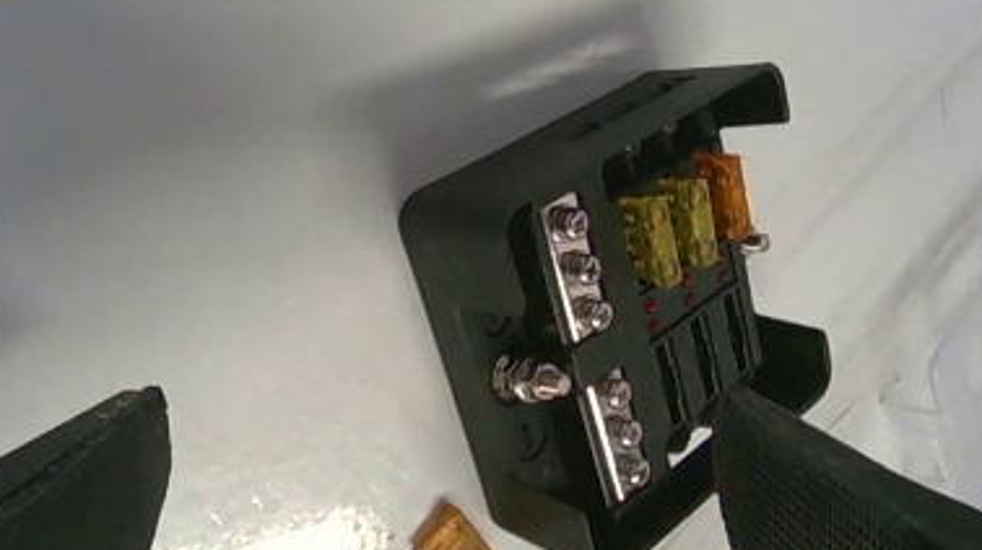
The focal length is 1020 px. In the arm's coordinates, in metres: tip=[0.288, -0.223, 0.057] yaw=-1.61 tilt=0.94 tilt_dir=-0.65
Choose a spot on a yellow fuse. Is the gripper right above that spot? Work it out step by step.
Yellow fuse: pixel (650, 234)
Going straight down, the gripper lands at: (239, 345)
Offset right in the image ≈ 0.076 m
Offset up in the image ≈ 0.017 m
Image right, in the arm's axes = (cos(yaw), sin(yaw)) = (cos(-1.61), sin(-1.61)) = (-0.039, -0.999)
Image up, in the arm's axes = (-sin(yaw), cos(yaw)) = (0.999, -0.039)
Move = offset right × image right + offset up × image up = 0.076 × (-0.039, -0.999) + 0.017 × (0.999, -0.039) = (0.014, -0.077) m
Target = tip + move = (0.288, -0.223) + (0.014, -0.077) = (0.302, -0.300) m
Distance to move = √(0.014² + (-0.077)²) = 0.078 m
Lined up (within 0.02 m)? 0.078 ≥ 0.02, so no
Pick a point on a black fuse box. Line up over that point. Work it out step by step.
Black fuse box: pixel (580, 260)
Going straight down, the gripper lands at: (239, 345)
Offset right in the image ≈ 0.061 m
Offset up in the image ≈ 0.013 m
Image right, in the arm's axes = (cos(yaw), sin(yaw)) = (cos(-1.61), sin(-1.61)) = (-0.039, -0.999)
Image up, in the arm's axes = (-sin(yaw), cos(yaw)) = (0.999, -0.039)
Move = offset right × image right + offset up × image up = 0.061 × (-0.039, -0.999) + 0.013 × (0.999, -0.039) = (0.011, -0.061) m
Target = tip + move = (0.288, -0.223) + (0.011, -0.061) = (0.299, -0.284) m
Distance to move = √(0.011² + (-0.061)²) = 0.062 m
Already lined up (within 0.02 m)? 0.062 ≥ 0.02, so no
